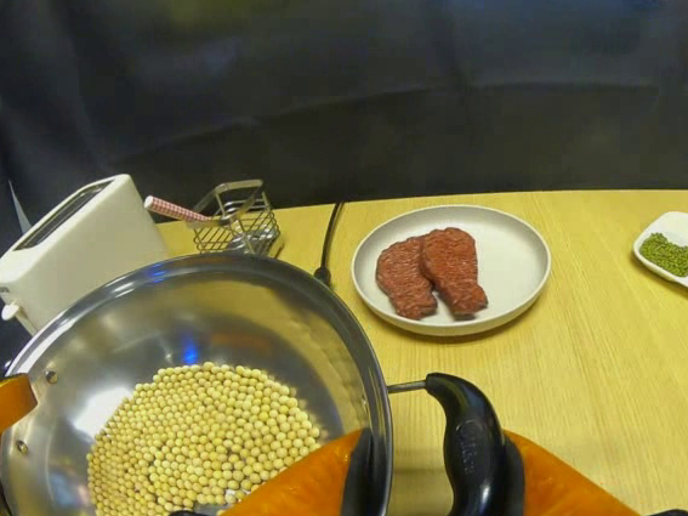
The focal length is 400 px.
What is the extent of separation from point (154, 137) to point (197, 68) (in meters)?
0.15

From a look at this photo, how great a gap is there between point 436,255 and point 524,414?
0.20 metres

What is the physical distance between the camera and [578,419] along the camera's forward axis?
9.05 inches

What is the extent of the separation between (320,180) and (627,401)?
55.5cm

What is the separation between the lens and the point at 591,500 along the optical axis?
0.220ft

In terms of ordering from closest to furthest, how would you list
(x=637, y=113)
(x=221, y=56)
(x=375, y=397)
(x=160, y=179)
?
(x=375, y=397), (x=637, y=113), (x=221, y=56), (x=160, y=179)

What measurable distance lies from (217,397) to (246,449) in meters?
0.05

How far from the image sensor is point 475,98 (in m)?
0.49

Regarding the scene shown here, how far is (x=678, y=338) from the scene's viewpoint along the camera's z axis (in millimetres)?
251

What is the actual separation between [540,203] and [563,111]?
0.17 meters

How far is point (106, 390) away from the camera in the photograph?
23.0 cm

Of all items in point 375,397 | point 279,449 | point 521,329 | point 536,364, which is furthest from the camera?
point 521,329

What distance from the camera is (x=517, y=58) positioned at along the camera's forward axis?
43.8 centimetres

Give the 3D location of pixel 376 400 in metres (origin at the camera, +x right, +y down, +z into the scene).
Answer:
(0.010, 0.060, 0.137)

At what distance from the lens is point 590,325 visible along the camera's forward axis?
0.30 m

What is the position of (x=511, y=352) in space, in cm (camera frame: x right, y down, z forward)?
(14.2, 9.4, 30.5)

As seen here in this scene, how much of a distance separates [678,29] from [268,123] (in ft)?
2.19

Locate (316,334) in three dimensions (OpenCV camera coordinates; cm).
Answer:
(-1.5, 4.4, 19.7)

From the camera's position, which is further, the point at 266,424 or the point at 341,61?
the point at 341,61

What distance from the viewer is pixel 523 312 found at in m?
0.34

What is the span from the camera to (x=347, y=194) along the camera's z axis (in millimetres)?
637

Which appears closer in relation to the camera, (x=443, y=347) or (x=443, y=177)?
(x=443, y=347)

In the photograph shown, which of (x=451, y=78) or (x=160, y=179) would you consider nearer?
(x=451, y=78)
